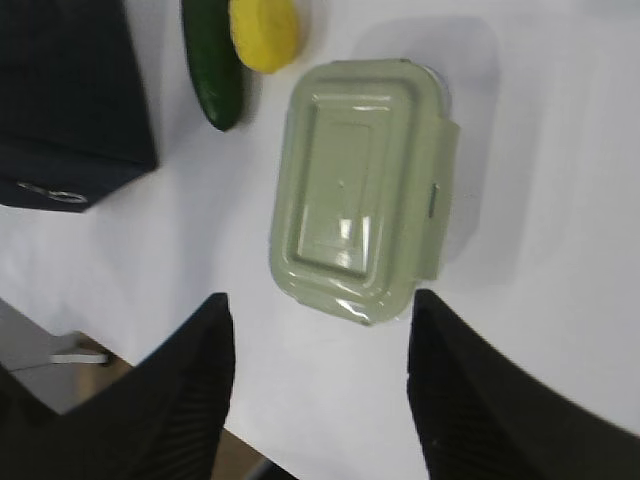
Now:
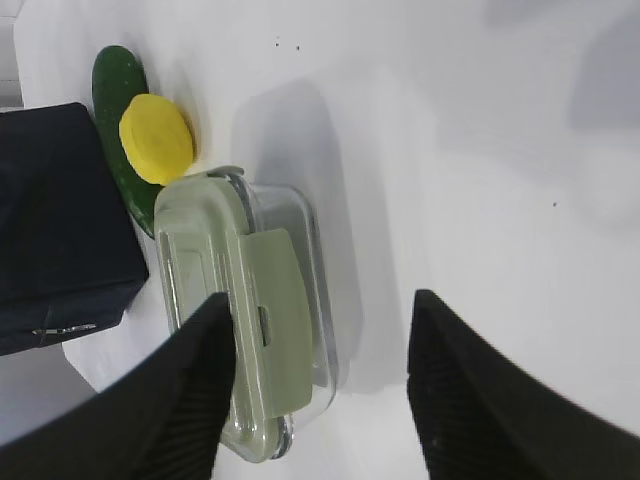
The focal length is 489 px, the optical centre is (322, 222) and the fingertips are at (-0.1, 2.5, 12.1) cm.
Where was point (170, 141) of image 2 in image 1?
[287, 29]
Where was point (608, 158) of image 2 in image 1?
out of view
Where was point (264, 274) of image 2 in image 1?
[445, 157]
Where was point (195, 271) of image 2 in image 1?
[353, 142]
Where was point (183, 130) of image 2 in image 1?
[294, 24]
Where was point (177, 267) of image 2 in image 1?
[318, 139]
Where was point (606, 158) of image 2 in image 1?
out of view
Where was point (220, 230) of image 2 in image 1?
[417, 108]
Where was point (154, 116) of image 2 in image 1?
[278, 2]
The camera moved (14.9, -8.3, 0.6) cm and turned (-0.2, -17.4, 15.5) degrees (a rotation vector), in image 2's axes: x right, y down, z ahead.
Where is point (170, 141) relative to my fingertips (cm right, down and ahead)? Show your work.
Match in image 1: (287, 29)
Lens distortion: small
With the camera's turn undone = (287, 29) rotated by (0.2, 17.4, -15.5) degrees = (384, 22)
Disparity in x = 384 − 170 = 214 px
Pixels from centre = 384 − 322 = 62 px
Depth = (focal length × move right − pixels from centre × move ahead) ÷ disparity = (489 × 14.9 − 62 × 0.6) ÷ 214 = (7286.1 − 37.2) ÷ 214 = 7248.9 ÷ 214 = 33.9 cm
Right of the camera = (x − centre x) × depth ÷ focal length = (170 − 322) × 33.9 ÷ 489 = -10.5 cm
Down from the camera = (y − centre y) × depth ÷ focal length = (141 − 222) × 33.9 ÷ 489 = -5.6 cm
From the fingertips = (right, down, depth) − fingertips = (-10.5, -5.6, 33.9) − (-0.1, 2.5, 12.1) = (-10.4, -8.1, 21.8) cm
Between the fingers? no
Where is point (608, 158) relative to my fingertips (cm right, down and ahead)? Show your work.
Match in image 1: out of view, so can't triangulate
Depth ≈ 14.5 cm
Right of the camera = (x − centre x) × depth ÷ focal length = (608 − 322) × 14.5 ÷ 489 = 8.5 cm
Down from the camera = (y − centre y) × depth ÷ focal length = (158 − 222) × 14.5 ÷ 489 = -1.9 cm
From the fingertips = (right, down, depth) − fingertips = (8.5, -1.9, 14.5) − (-0.1, 2.5, 12.1) = (8.6, -4.4, 2.4) cm
Between the fingers? no
